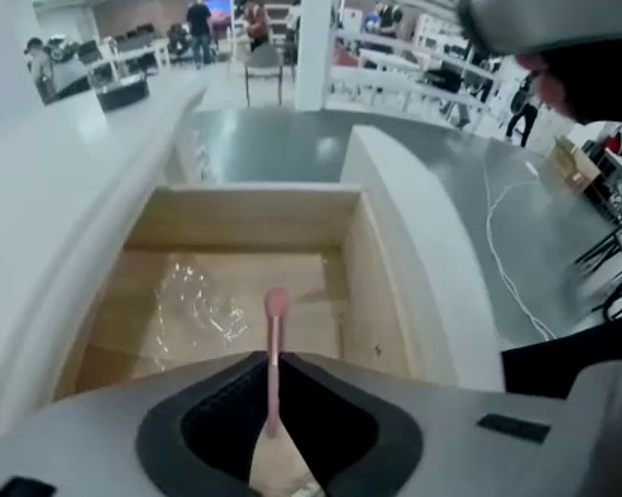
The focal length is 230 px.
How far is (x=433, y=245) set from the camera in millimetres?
131

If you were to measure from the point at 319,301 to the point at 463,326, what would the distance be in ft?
0.428

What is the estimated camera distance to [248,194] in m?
0.181

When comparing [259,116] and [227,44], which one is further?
[227,44]

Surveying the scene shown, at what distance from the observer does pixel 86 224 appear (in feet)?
0.223

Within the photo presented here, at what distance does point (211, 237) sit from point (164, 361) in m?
0.126

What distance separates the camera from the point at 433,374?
0.100 metres

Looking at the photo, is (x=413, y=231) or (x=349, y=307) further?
(x=349, y=307)

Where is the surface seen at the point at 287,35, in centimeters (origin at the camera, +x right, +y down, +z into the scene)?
(-21.6, -318.2, 260.1)

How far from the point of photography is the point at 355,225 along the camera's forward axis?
20.5cm

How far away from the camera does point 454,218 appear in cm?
14.8

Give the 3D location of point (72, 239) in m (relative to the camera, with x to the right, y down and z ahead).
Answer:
(-0.096, -0.003, 0.062)

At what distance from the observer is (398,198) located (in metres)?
0.151

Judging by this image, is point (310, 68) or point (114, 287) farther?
point (310, 68)

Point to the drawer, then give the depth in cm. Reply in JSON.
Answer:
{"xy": [380, 289], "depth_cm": 15.5}

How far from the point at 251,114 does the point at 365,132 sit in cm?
207.2

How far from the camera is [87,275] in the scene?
6.7cm

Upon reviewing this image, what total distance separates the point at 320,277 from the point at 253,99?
9.135 feet
